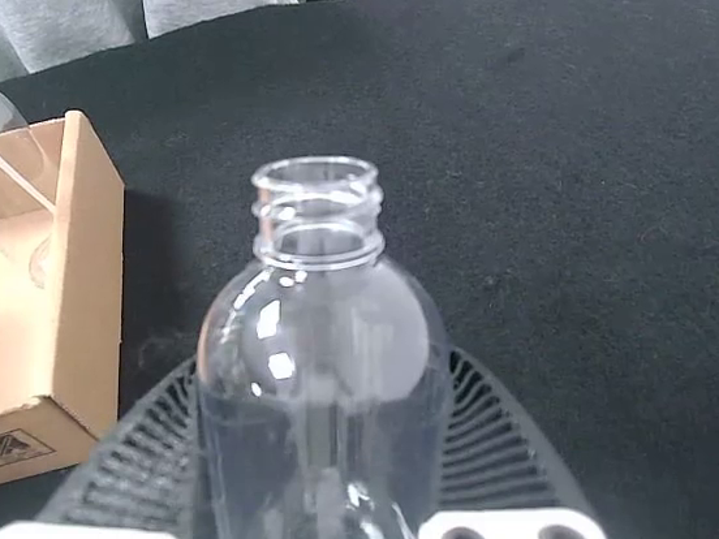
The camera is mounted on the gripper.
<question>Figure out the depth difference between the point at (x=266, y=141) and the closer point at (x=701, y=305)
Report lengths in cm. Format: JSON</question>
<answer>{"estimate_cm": 8.1}</answer>
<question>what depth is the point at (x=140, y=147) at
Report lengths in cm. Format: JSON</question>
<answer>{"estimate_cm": 31.2}</answer>
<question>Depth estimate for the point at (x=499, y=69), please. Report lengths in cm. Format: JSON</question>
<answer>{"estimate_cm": 30.1}</answer>
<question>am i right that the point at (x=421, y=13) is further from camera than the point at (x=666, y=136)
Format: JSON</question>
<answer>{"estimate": true}</answer>
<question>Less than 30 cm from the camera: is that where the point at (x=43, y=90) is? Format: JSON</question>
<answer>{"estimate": false}</answer>
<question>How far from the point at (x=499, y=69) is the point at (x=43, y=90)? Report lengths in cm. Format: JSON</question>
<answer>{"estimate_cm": 27.0}</answer>
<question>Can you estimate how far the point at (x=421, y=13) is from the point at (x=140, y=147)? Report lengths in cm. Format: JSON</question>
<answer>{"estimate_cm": 17.4}</answer>
